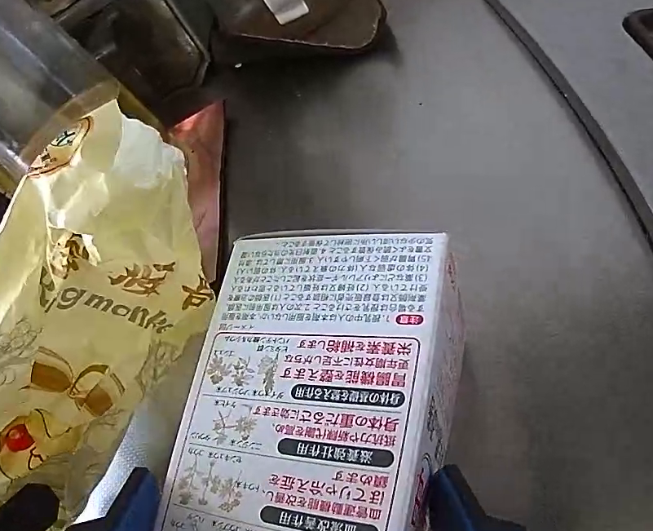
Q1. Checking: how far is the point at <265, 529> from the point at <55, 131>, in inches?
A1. ~7 inches

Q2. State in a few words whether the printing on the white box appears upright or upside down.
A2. Upside down

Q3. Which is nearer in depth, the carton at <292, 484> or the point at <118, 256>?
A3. The carton at <292, 484>

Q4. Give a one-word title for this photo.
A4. Packaging

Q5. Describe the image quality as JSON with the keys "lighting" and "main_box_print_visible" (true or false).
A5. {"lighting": "uneven, with bright highlights on the yellow wrapper", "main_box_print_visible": true}

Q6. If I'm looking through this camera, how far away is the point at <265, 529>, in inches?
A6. ~4 inches

